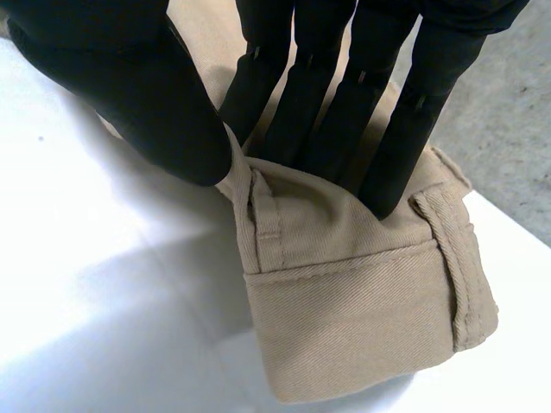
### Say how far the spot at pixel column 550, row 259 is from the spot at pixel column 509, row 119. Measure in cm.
20.9

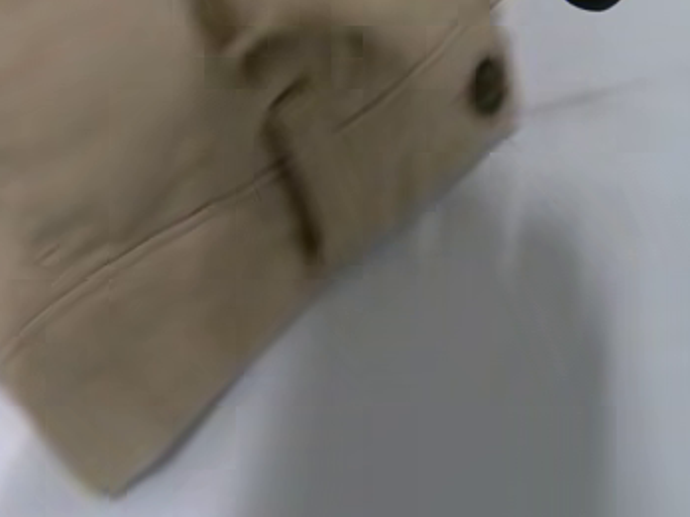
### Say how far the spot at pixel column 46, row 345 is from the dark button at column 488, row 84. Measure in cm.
16.7

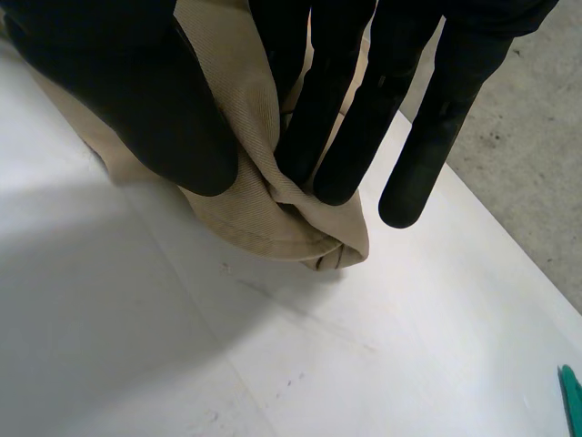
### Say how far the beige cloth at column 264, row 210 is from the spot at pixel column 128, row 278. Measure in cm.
5.3

